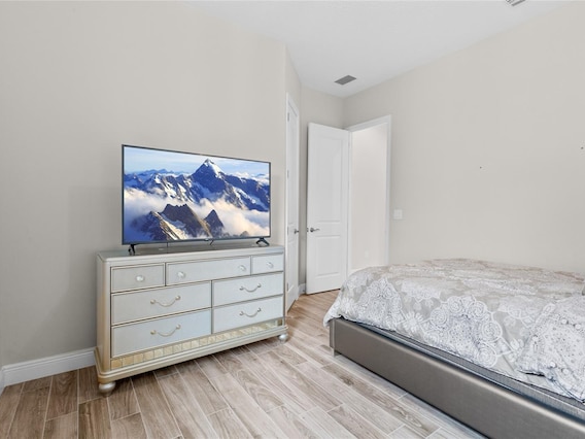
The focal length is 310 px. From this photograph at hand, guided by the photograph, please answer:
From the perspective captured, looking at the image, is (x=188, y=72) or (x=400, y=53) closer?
(x=188, y=72)

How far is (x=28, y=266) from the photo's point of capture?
2.08m

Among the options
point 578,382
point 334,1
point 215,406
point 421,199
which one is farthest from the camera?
point 421,199

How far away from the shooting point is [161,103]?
2.52 m

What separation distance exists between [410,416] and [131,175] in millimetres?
2259

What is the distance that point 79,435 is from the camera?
1.55 meters

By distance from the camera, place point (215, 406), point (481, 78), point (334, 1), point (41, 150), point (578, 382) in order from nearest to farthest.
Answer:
point (578, 382)
point (215, 406)
point (41, 150)
point (334, 1)
point (481, 78)

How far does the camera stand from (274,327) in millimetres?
2611

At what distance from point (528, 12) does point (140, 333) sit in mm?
4001

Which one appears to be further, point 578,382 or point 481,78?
point 481,78

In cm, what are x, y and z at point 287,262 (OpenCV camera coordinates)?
(-5, 49, 351)

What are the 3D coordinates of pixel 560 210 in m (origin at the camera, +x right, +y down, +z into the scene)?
(2.28, -0.07, 2.55)

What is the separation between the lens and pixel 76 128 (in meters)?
2.20

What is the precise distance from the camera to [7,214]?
2013 mm

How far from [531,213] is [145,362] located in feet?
11.0

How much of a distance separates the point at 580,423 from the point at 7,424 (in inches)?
105

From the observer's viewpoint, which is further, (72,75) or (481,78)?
(481,78)

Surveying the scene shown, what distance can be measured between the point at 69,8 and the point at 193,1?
2.95ft

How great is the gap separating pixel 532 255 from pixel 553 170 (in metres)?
0.76

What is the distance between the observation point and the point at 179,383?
2029 millimetres

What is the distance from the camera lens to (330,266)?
433cm

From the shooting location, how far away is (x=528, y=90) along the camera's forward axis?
2.75 meters

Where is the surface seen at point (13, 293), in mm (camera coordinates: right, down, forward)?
(-1820, 482, 2044)
